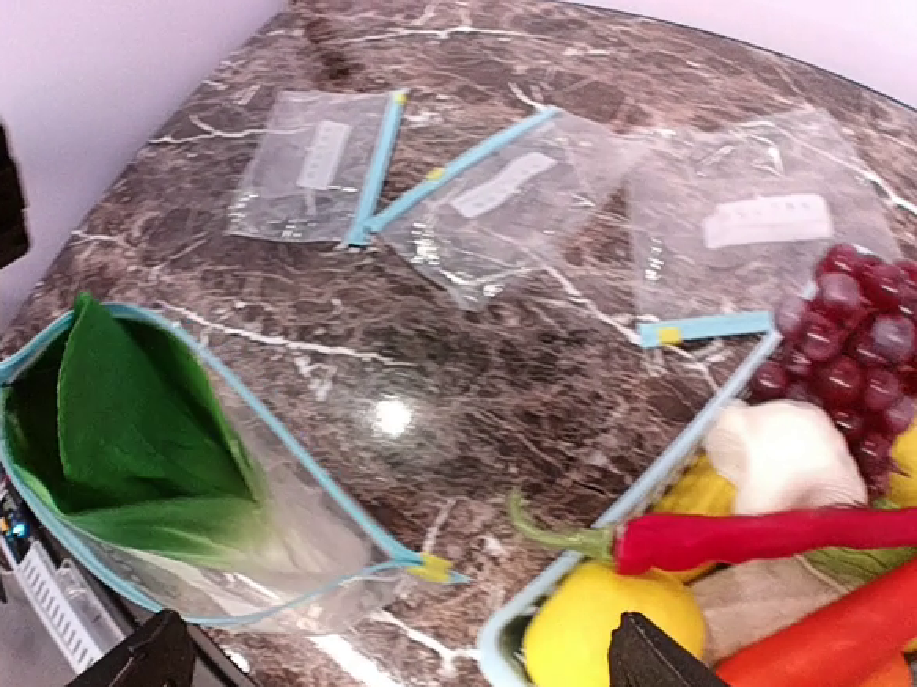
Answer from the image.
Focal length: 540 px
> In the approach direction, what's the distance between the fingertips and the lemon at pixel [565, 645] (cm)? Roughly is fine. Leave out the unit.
6
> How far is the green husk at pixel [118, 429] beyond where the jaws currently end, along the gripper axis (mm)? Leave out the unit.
61
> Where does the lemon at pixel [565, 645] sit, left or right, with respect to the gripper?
right
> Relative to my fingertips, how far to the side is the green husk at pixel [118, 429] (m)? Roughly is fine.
0.08 to the left
